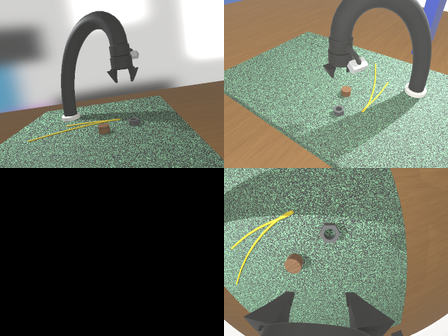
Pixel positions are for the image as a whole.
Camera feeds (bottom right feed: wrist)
extra depth of the surface at (361,291) over the cylinder @ (293,263): 9 cm
depth of the surface at (241,287): 34 cm
camera depth of the nut @ (331,238): 25 cm
